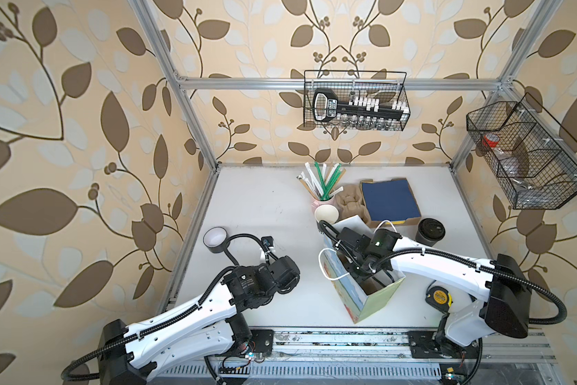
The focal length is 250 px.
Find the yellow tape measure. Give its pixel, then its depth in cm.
(438, 297), 81.1 cm
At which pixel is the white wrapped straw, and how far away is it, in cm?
(316, 183), 98.5 cm
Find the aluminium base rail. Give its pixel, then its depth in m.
(359, 362), 0.727 m
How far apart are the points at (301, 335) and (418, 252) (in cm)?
49.4
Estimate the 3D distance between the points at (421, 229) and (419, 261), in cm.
41.4
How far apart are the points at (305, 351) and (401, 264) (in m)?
0.445
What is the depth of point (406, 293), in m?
0.854
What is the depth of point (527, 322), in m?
0.436
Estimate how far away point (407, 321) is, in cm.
80.9
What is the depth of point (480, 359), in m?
0.707
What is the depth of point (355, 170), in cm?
125.0
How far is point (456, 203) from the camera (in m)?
1.097
